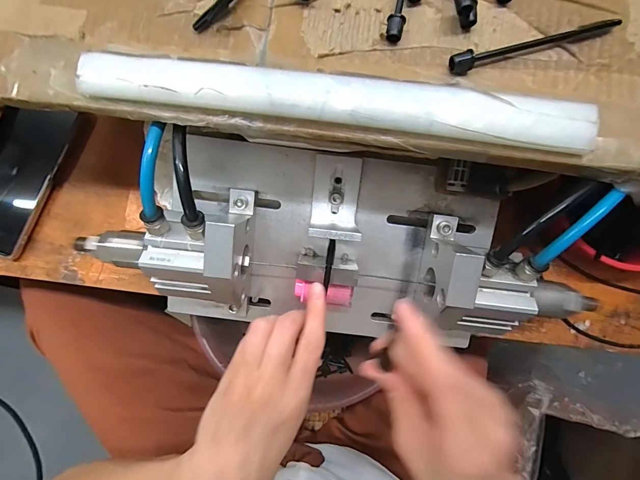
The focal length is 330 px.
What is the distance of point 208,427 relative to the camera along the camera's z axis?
216 mm

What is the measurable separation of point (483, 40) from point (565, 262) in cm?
23.9

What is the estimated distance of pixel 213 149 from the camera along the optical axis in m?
0.28

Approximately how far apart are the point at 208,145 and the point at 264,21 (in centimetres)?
10.9

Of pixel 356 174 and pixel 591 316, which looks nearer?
pixel 356 174

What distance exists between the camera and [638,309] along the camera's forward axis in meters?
0.32

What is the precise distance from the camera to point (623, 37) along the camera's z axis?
19.5cm

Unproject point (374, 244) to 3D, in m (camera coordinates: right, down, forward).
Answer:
(0.048, 0.004, 0.288)

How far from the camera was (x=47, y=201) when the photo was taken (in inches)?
13.15

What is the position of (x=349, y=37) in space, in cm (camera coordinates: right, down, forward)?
(1.8, -12.4, 20.2)

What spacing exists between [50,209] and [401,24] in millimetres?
363

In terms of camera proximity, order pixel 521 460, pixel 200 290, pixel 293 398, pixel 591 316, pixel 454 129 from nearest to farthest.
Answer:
1. pixel 454 129
2. pixel 293 398
3. pixel 200 290
4. pixel 591 316
5. pixel 521 460

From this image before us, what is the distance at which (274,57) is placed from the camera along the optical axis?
0.655 ft

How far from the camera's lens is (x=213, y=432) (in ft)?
0.69

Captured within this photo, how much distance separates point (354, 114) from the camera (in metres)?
0.18

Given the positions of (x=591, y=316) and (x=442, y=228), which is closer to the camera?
(x=442, y=228)

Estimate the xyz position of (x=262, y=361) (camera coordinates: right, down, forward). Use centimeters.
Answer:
(-3.7, 7.9, 21.4)

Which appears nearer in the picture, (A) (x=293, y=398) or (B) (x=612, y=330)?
(A) (x=293, y=398)

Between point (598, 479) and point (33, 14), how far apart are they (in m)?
1.11

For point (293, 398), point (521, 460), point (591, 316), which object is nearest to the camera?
point (293, 398)

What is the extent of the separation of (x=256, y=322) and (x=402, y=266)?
136 mm

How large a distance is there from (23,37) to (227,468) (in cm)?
29.6

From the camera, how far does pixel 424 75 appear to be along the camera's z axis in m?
0.19
